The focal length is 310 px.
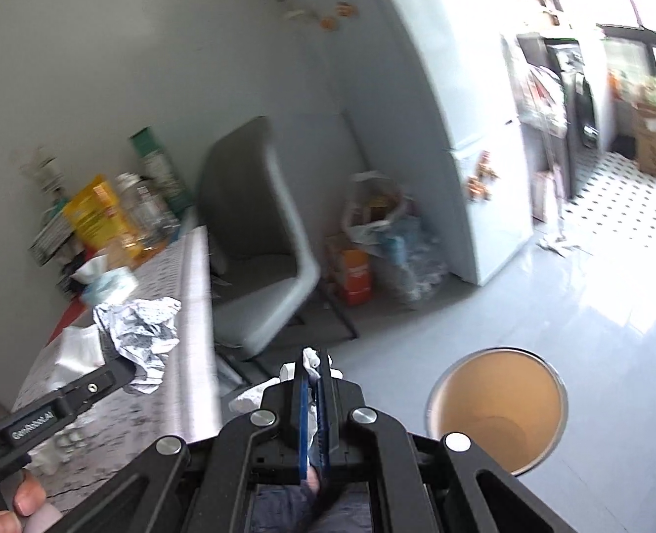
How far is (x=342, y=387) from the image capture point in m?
0.094

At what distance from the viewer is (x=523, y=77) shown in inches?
35.25

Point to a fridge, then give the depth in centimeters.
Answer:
[456,114], 78.9 centimeters

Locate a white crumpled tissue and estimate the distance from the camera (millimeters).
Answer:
(315, 361), 110 millimeters

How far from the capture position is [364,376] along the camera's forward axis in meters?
1.032

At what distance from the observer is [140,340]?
0.174 m

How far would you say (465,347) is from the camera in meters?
0.950

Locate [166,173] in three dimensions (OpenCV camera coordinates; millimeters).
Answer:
(-578, -344, 953)

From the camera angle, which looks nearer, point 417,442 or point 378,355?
point 417,442

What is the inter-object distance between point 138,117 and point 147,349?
1.110 meters

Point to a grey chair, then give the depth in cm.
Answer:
(258, 238), 106.0 cm

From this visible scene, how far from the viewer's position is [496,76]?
0.816 meters

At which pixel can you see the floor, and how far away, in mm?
(394,344), 1092 mm

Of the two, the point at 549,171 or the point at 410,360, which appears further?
the point at 549,171

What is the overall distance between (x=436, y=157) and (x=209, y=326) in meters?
0.864

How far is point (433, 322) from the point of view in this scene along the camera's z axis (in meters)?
1.094

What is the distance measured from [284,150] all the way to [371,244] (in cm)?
51.6

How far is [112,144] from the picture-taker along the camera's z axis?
2.861 feet

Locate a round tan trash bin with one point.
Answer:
(498, 411)

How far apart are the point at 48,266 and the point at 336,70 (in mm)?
1439

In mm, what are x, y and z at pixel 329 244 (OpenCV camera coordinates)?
(7, -96, 1330)

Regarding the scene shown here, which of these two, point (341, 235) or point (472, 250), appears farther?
point (341, 235)
